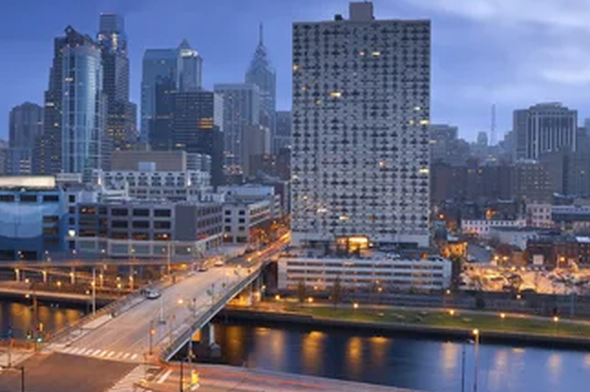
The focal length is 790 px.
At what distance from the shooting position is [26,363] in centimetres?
5295

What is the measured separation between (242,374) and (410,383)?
20.5 metres

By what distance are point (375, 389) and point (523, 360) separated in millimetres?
32659

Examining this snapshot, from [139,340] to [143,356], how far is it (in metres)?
5.96

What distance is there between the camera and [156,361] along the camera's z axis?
5530 cm

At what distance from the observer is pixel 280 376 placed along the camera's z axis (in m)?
55.6

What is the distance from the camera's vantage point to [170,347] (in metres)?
59.6

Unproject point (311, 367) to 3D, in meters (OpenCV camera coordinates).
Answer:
(1.44, 16.13, 74.48)

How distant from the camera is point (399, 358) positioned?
79.2 meters

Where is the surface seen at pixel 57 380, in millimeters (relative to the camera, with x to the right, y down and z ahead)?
(-15268, 11892, 49349)

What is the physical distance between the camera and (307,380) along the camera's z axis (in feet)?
179

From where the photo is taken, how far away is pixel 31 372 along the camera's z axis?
50840mm

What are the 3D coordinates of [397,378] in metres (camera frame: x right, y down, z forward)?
(8.92, 16.20, 71.13)

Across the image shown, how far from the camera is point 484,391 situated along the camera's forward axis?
6770 centimetres

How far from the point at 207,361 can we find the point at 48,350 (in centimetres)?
2197

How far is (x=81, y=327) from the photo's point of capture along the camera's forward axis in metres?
66.9
